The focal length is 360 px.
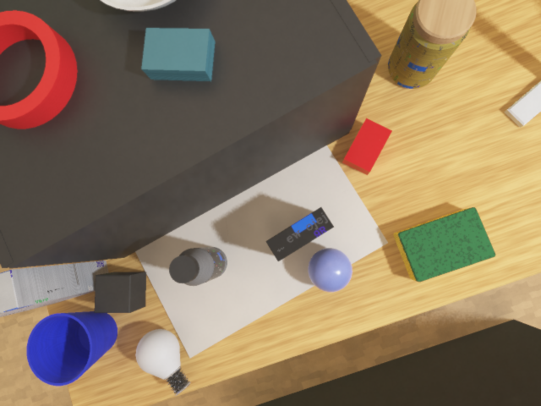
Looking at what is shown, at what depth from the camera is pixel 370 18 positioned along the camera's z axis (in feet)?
1.740

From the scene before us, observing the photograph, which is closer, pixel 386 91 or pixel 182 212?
pixel 182 212

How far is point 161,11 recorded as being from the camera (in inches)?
13.20

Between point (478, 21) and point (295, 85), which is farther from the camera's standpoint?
point (478, 21)

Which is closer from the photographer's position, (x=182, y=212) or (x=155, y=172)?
(x=155, y=172)

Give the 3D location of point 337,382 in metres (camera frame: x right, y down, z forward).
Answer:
(0.199, 0.533, 1.067)

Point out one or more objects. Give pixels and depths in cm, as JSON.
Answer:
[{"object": "cube", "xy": [120, 292], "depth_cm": 47.1}, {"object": "bottle", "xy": [198, 266], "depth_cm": 39.8}, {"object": "jar", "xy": [429, 40], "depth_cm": 39.6}, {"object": "block", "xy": [367, 146], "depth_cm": 48.8}]

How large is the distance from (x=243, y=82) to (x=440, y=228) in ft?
1.019

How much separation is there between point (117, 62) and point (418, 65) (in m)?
0.346

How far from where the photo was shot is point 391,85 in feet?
1.696

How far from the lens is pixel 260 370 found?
1.124 meters

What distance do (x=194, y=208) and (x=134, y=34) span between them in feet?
0.694

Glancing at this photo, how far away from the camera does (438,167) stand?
498 millimetres

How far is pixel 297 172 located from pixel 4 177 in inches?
13.35

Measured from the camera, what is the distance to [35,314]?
1215 millimetres

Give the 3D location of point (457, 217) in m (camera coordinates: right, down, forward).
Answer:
(0.238, 0.019, 0.457)

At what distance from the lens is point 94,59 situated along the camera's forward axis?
0.337m

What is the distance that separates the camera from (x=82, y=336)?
1.701 ft
